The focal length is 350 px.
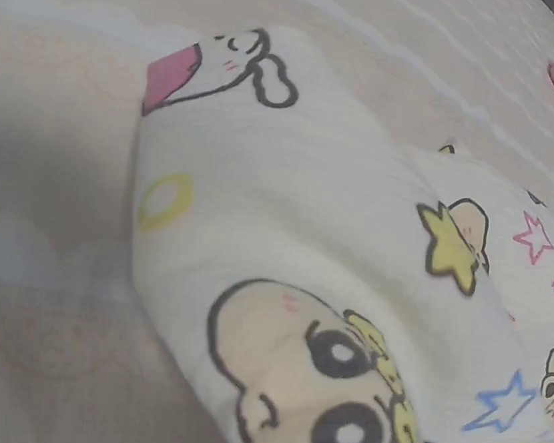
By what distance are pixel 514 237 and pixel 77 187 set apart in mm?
154

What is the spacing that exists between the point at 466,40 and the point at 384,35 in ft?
0.486

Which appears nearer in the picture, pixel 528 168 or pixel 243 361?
pixel 243 361

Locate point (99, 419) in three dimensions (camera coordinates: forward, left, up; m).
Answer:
(0.071, 0.043, -0.043)

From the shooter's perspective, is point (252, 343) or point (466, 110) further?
point (466, 110)

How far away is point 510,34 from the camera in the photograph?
1.332 feet

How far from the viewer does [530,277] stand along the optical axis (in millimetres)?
120

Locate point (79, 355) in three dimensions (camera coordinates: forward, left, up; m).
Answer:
(0.075, 0.047, -0.029)

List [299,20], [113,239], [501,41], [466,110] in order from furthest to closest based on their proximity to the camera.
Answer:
[501,41] > [466,110] > [299,20] > [113,239]

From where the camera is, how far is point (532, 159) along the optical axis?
26.4cm

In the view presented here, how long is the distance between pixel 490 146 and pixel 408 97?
93 mm

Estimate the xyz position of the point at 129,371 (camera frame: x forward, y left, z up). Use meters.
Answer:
(0.078, 0.037, -0.034)

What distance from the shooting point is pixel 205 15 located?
0.130 meters

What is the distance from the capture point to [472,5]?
0.344m

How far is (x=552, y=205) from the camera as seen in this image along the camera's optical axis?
0.256 meters

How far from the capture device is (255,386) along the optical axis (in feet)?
0.176

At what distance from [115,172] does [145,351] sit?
0.047 m

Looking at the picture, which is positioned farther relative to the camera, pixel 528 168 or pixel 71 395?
pixel 528 168

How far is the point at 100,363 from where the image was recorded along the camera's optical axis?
76 millimetres

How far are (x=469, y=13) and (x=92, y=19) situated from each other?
37.9 cm

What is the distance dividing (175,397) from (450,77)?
253 mm

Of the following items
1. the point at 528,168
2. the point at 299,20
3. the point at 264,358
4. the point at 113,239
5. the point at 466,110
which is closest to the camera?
the point at 264,358

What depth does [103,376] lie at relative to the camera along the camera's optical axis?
0.075 meters
